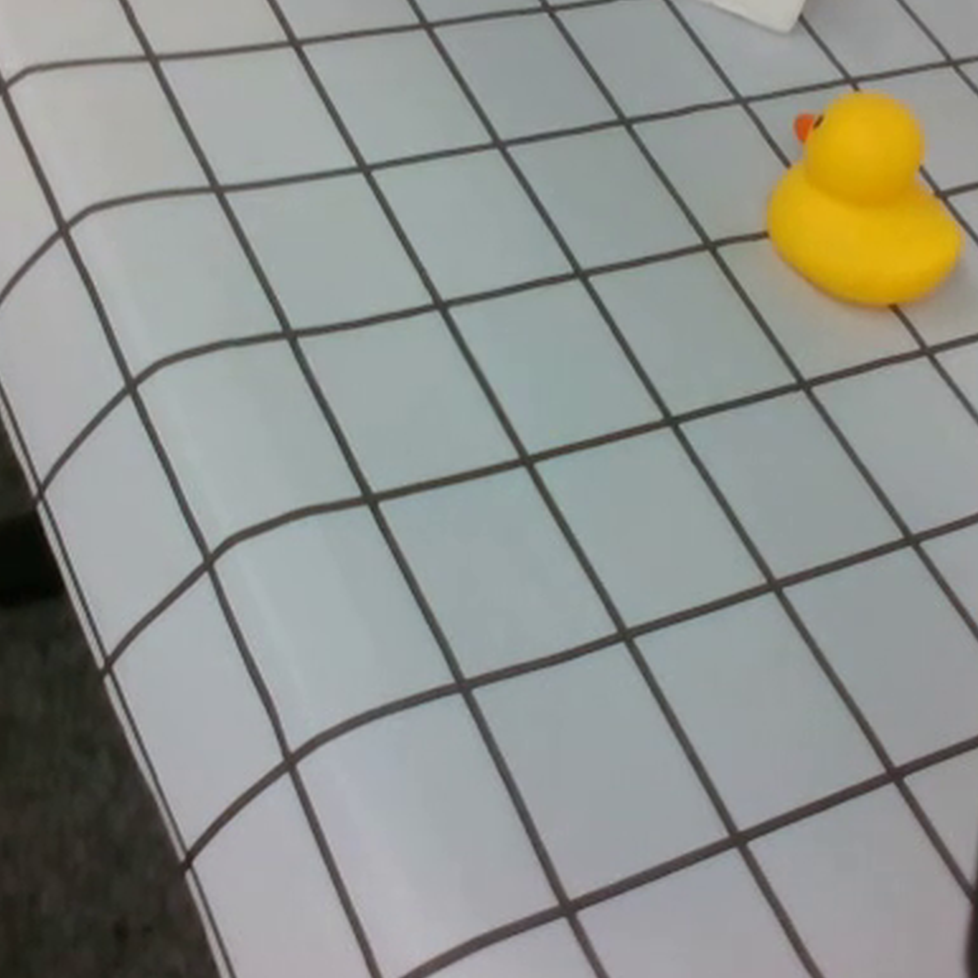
Is the yellow duck narrow enough for gripper fingers that max out at 58 mm?
a: No
b: Yes
=> b
Should the yellow duck go left or right if it is to be horizontally centred in this photo?
a: left
b: right
=> a
